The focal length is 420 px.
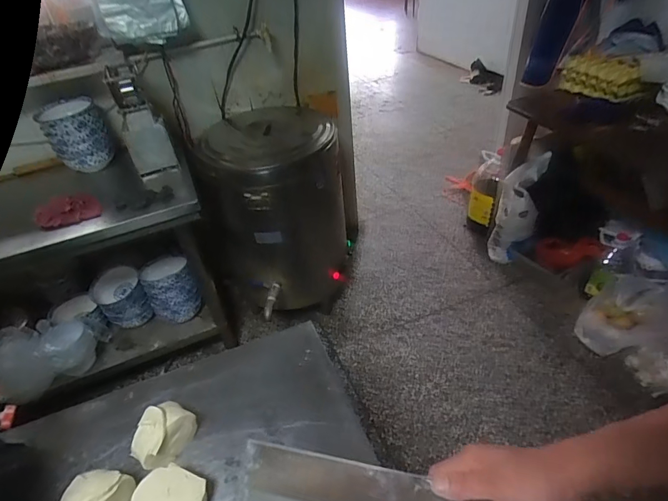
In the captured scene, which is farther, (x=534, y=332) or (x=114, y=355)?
(x=534, y=332)

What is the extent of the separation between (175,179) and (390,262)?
1.283 meters

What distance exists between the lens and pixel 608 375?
5.521 feet

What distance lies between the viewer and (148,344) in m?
1.672

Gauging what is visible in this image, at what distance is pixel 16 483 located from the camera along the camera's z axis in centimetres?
66.0

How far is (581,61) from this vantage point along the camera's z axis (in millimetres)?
2027

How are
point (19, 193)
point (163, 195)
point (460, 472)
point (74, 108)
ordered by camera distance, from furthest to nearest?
point (19, 193) → point (74, 108) → point (163, 195) → point (460, 472)

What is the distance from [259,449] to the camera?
445 millimetres

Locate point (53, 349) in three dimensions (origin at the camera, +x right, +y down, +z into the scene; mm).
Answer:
(-1012, 355, 1497)

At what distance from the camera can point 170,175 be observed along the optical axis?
150.7 cm

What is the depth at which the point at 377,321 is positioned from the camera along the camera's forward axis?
1997 mm

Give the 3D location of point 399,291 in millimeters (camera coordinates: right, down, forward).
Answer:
(342, 212, 2157)

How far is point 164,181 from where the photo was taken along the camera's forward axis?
1.497 meters

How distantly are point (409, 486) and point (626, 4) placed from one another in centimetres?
254.2

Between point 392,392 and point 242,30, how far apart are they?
1583 mm

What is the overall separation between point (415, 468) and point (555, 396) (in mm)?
642

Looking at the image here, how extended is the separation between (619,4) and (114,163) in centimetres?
240.8

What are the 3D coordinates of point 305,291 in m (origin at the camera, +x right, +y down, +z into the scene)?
(-0.128, 0.189, 1.894)

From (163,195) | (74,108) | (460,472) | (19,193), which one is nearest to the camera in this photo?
(460,472)

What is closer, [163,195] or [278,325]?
[163,195]

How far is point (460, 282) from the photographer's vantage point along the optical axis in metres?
2.200

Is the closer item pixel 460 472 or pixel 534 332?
pixel 460 472

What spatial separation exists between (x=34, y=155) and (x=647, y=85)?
2.585 metres
